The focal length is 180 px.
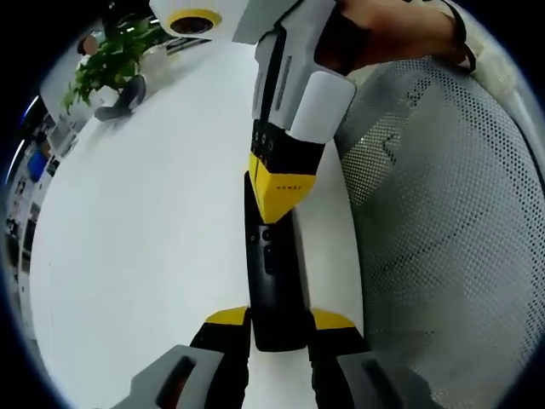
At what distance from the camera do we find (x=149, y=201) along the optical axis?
0.542 feet

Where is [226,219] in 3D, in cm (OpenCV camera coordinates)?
(-4.9, 0.1, 15.4)

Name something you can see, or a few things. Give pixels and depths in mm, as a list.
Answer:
- remote (274, 281): 120 mm
- white desk (145, 256): 140 mm

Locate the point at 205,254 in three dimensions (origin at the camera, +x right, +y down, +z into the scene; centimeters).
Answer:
(-6.4, 3.1, 14.2)

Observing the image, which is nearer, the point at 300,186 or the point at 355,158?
the point at 300,186

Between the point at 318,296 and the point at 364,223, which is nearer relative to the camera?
the point at 318,296

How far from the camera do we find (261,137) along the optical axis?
89 millimetres

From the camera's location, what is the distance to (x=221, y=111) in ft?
0.736

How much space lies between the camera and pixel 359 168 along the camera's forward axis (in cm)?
17.0

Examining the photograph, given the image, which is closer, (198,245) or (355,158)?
(198,245)

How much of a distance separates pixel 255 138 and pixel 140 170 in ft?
0.656

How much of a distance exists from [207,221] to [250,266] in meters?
0.060

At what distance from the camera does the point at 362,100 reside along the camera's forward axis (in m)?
0.151

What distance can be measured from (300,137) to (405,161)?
11.1 centimetres

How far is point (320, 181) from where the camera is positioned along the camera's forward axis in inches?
6.45

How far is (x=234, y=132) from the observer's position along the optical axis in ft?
0.658

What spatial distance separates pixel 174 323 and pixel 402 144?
0.820 feet

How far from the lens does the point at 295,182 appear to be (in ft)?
0.292
